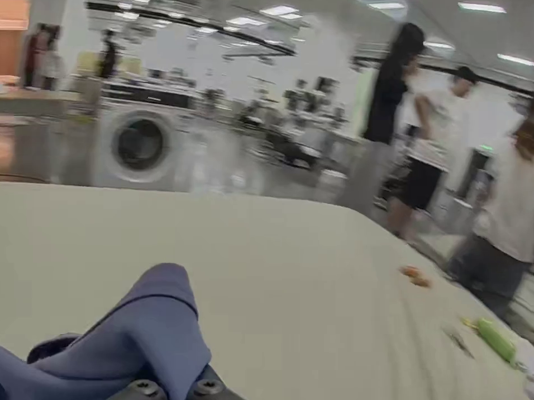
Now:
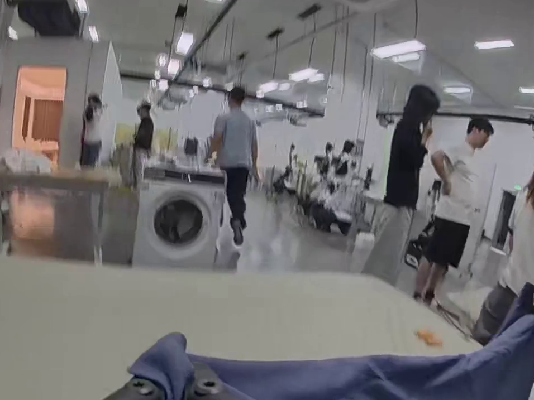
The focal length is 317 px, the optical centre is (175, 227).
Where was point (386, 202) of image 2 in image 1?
[363, 138]
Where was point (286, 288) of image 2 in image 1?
[263, 214]
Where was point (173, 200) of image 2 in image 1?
[136, 121]
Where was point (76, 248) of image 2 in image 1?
[32, 176]
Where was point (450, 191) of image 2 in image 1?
[429, 135]
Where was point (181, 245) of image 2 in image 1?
[142, 170]
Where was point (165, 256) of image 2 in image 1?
[124, 181]
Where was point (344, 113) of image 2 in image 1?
[318, 52]
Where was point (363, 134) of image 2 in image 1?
[336, 74]
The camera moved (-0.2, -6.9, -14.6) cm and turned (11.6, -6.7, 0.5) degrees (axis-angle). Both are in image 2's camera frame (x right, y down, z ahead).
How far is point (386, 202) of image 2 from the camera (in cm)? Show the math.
In image 1: (363, 138)
Lens distortion: too large to triangulate
Estimated depth ≈ 180.2 cm
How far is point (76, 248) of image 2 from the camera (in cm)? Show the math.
In image 1: (32, 176)
Lens distortion: too large to triangulate
Estimated depth ≈ 279.7 cm
